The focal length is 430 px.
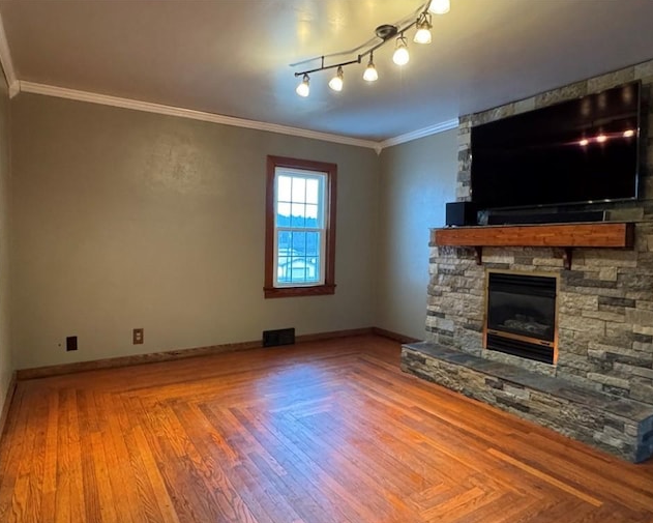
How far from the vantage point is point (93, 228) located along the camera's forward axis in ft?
12.4

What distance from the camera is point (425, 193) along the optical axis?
468 centimetres

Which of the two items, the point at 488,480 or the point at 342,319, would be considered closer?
the point at 488,480

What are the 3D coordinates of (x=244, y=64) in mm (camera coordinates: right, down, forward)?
(-563, -1354, 2969)

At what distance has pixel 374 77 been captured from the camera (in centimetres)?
252

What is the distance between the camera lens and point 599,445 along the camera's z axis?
97.9 inches

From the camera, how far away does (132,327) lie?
13.1 ft

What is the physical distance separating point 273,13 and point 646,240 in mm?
2575

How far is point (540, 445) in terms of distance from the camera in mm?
2523

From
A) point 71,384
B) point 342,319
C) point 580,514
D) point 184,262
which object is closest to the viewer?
point 580,514

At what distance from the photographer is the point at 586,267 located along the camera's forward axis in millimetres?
2963

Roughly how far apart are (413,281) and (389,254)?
1.70ft

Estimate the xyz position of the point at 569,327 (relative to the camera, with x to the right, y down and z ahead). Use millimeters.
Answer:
(1722, 469, 3048)

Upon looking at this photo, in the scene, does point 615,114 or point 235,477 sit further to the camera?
point 615,114

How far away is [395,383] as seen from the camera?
356cm

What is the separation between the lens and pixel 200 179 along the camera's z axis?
425 cm

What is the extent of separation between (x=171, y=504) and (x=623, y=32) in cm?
339

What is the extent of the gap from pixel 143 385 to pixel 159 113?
2.44 m

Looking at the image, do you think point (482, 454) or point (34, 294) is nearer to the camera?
point (482, 454)

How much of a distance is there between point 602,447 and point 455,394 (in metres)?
1.06

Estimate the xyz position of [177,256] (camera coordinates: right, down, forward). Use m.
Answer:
(-1.44, -0.05, 4.17)

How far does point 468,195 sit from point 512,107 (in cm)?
83

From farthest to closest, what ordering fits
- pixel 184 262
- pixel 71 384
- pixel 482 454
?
pixel 184 262
pixel 71 384
pixel 482 454
